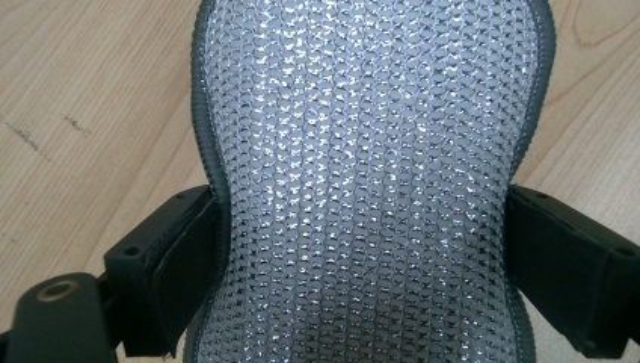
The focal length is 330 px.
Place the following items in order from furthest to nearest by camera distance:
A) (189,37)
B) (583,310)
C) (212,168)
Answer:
1. (189,37)
2. (212,168)
3. (583,310)

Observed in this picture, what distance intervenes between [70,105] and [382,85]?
16.0 cm

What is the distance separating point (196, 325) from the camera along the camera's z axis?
0.279 feet

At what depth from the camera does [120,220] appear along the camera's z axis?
15.2cm

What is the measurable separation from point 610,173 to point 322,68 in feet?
0.39

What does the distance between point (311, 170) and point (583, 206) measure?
11.1 cm

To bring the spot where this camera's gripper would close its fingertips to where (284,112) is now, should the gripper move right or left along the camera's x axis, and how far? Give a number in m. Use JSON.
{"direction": "left", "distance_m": 0.018}

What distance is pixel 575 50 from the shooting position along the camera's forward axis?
0.409ft

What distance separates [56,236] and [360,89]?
16.5 centimetres

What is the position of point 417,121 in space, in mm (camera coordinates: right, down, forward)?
(23, -14, 76)

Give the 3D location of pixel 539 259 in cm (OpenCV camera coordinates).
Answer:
(4.9, 1.7, 7.3)

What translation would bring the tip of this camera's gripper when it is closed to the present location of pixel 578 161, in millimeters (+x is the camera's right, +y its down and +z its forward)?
(88, -15, 9)

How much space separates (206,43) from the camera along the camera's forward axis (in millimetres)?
80

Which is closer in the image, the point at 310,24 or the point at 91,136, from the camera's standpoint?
the point at 310,24

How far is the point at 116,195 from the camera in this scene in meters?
0.15

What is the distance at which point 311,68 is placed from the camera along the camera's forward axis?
0.247 feet

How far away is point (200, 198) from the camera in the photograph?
8.2 cm

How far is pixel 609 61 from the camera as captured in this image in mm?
123

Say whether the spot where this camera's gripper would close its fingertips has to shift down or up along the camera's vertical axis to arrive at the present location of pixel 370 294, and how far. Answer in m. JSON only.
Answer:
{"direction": "down", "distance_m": 0.019}

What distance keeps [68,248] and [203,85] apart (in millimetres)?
130

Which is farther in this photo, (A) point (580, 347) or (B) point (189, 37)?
(B) point (189, 37)

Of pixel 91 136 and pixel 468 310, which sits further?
pixel 91 136

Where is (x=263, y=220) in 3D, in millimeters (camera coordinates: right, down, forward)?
(-14, 9, 79)

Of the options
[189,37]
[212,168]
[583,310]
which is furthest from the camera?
[189,37]

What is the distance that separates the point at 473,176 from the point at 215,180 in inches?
2.49

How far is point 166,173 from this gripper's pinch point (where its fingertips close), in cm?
8.8

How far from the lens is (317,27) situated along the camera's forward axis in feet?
0.24
